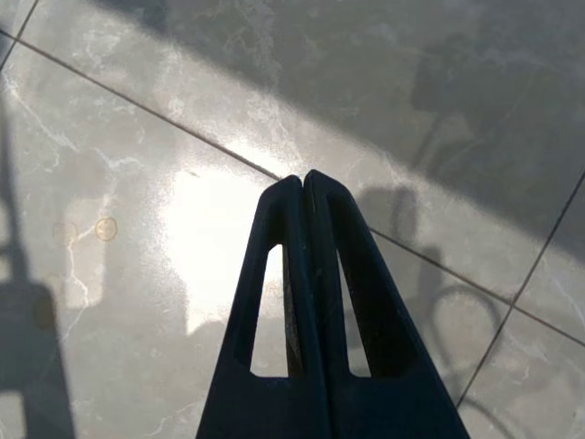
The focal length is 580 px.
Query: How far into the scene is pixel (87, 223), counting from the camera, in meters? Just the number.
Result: 0.595
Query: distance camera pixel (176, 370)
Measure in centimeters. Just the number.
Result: 59.4
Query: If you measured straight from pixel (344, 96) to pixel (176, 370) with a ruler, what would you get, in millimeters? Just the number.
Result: 333
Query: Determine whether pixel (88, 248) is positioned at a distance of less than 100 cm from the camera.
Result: Yes.
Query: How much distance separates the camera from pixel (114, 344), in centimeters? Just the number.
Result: 59.4
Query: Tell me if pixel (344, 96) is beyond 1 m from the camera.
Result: No.
